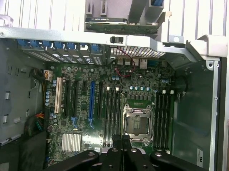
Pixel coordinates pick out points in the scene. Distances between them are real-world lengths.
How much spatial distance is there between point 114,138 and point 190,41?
185 mm

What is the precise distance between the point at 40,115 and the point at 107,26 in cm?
25.0

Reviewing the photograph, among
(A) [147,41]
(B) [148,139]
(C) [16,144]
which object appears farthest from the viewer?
(B) [148,139]

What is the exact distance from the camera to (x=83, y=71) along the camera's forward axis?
13.92 inches

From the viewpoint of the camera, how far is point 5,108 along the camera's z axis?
22.9 cm

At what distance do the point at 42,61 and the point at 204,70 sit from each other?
13.46 inches

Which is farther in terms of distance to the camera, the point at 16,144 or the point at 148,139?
the point at 148,139

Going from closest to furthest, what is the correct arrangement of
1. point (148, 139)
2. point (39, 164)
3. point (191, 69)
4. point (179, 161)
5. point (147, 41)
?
point (179, 161) < point (147, 41) < point (191, 69) < point (39, 164) < point (148, 139)

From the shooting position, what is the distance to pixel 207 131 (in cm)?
21.9

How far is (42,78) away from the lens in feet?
0.998

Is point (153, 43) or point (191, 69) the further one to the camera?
point (191, 69)

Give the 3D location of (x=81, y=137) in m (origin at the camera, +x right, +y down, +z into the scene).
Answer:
(-0.081, 0.122, 0.343)

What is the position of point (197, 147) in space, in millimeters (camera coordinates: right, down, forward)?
(150, 109, 251)

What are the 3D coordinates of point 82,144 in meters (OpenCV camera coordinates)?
(-0.079, 0.143, 0.347)

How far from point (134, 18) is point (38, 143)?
0.373 meters

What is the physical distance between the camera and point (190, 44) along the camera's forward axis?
8.47 inches

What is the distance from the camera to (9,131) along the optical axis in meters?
0.240

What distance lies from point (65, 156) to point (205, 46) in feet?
1.229

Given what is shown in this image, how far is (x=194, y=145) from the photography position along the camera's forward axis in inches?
10.25

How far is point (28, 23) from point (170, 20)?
383 mm

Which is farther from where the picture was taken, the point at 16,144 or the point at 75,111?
the point at 75,111

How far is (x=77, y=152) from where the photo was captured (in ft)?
1.127

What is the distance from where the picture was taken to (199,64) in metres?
0.232
